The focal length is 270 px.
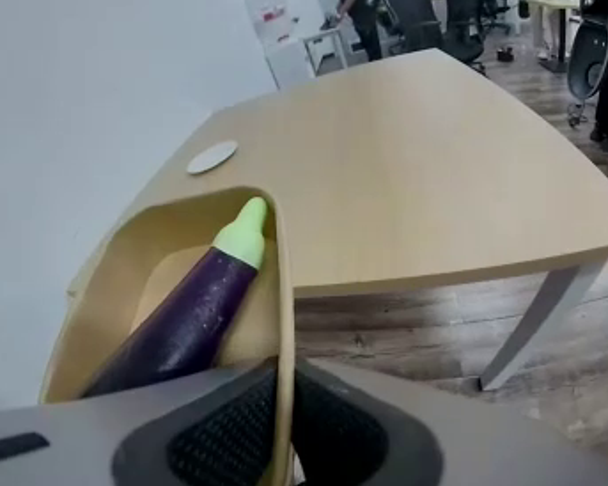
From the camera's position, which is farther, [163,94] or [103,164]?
[163,94]

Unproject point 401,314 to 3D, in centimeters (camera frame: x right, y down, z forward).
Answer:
(36.6, 27.3, 97.2)

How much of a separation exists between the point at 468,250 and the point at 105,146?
2.744 feet

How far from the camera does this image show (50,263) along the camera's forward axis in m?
0.455

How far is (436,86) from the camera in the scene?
554mm

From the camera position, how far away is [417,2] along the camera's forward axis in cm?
154.0

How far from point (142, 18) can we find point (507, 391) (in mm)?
1757

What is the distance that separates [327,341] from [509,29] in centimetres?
558.9

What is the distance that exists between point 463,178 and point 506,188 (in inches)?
2.27

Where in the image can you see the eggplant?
(190, 297)

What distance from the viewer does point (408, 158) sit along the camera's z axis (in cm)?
39.5

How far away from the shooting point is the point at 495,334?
0.799 m

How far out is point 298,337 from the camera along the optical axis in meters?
1.041

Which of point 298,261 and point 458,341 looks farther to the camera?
point 458,341

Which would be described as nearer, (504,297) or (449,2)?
(504,297)

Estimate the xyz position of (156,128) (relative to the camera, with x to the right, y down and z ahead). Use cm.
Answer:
(-49.6, -38.1, 77.8)

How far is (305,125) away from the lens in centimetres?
62.1

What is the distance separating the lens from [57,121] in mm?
461
